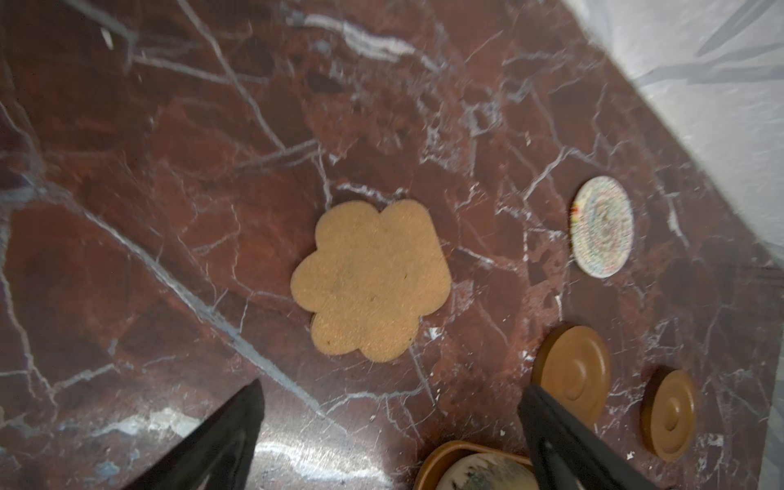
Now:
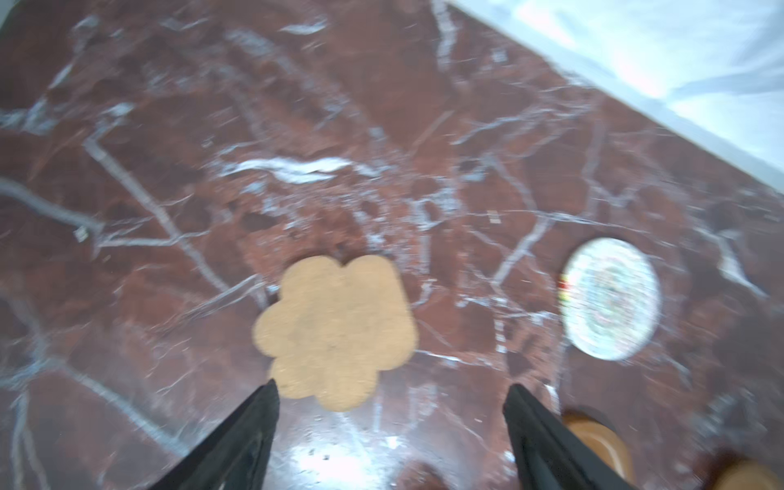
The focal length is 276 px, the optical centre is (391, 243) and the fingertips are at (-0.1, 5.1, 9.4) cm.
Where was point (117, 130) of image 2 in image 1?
out of view
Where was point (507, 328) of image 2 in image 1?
[530, 240]
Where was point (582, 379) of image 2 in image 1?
[579, 293]
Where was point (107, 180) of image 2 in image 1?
out of view
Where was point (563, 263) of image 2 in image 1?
[575, 191]
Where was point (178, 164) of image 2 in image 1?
out of view
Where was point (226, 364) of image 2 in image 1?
[278, 231]
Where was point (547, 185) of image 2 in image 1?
[566, 122]
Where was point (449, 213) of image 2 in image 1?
[494, 125]
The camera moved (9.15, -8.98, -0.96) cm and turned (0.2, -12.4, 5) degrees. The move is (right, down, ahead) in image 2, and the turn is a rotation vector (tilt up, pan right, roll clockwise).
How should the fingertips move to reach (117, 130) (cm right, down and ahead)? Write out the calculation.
Match in image 1: out of view, so can't triangulate
Depth: about 20.6 cm
Right of the camera: about -20.5 cm
Down from the camera: about -8.0 cm
Offset = (right, down, depth) - fingertips = (-20.5, -8.0, 20.6) - (-0.1, 5.1, 9.4) = (-20.4, -13.1, 11.2) cm
Between the fingers? no
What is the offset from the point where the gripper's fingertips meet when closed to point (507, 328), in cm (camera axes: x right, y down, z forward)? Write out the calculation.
Match in image 1: (530, 240)
Lens distortion: small
Without the rotation = (530, 240) rotated by (-0.2, 12.4, -5) degrees = (615, 224)
Shift in x = 615 - 507 = 108 px
Pixels from centre = 615 - 391 = 224 px
Depth = (focal length * move right - pixels from centre * move ahead) / shift = (276 * 9.15 - 224 * (-0.96)) / 108 = (2525.4 - (-215.04)) / 108 = 2740.44 / 108 = 25.4 cm
Right of the camera: about 10.7 cm
Down from the camera: about 7.3 cm
Offset = (right, down, depth) - fingertips = (10.7, 7.3, 25.4) - (-0.1, 5.1, 9.4) = (10.8, 2.2, 16.0) cm
Between the fingers? no
